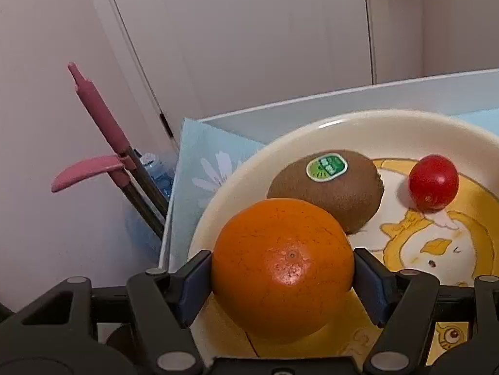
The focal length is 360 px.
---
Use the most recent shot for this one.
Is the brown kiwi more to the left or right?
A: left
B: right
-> B
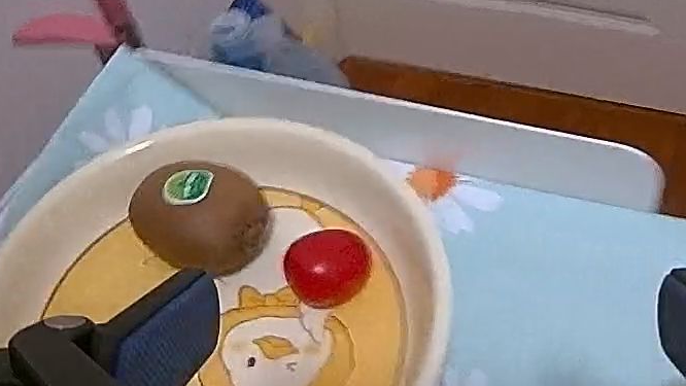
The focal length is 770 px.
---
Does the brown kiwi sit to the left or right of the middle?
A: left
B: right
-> A
